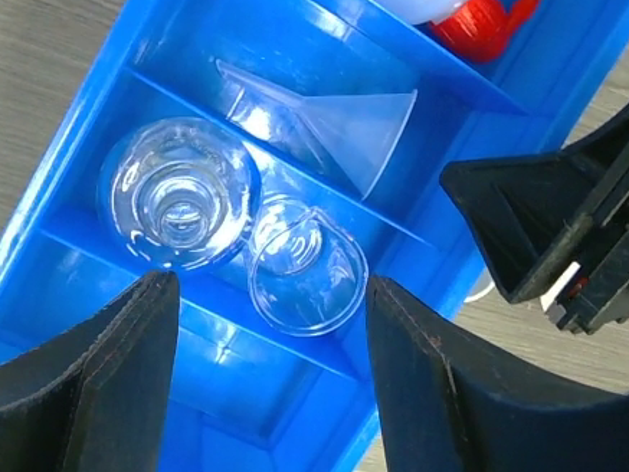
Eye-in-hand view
Tell me how far into the scene the surface at (x=480, y=48) sits, measured from the camera. Measure in cm. 29.6 centimetres
What distance separates the surface at (x=256, y=68) from the camera? Measure in cm. 30.6 centimetres
Distance, the surface at (x=480, y=48) to the surface at (x=91, y=287)? Measure in cm. 25.0 centimetres
